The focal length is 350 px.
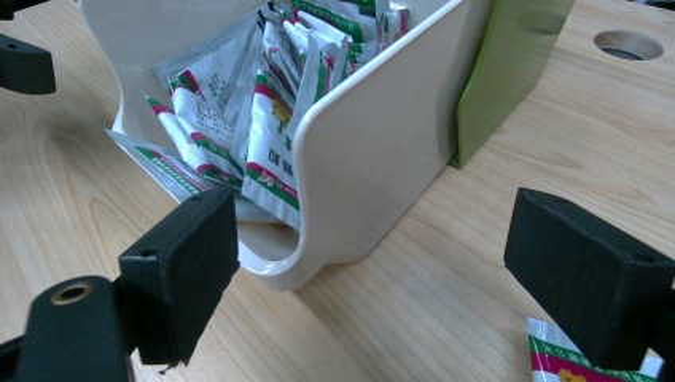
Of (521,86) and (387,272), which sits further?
(521,86)

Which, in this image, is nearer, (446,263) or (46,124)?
(446,263)

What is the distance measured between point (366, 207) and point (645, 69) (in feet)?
0.922

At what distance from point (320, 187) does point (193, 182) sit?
0.215 feet

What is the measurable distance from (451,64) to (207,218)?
0.108 meters

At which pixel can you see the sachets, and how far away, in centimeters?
[263, 104], 15.8 centimeters

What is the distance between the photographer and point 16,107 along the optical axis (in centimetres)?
28.9

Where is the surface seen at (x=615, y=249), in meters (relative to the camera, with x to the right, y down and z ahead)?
(0.052, 0.011, 0.064)

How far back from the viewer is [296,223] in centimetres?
14.8

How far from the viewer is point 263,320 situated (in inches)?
6.45

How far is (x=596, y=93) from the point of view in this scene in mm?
256

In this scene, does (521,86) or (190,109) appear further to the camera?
(521,86)

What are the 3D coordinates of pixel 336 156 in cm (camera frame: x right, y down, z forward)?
(0.0, -1.0, 10.0)

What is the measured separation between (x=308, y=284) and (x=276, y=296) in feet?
0.055

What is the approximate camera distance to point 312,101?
157 millimetres

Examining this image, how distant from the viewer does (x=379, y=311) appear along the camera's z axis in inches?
6.43

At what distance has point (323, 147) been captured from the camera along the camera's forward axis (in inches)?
3.62

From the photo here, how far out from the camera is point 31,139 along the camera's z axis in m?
0.261
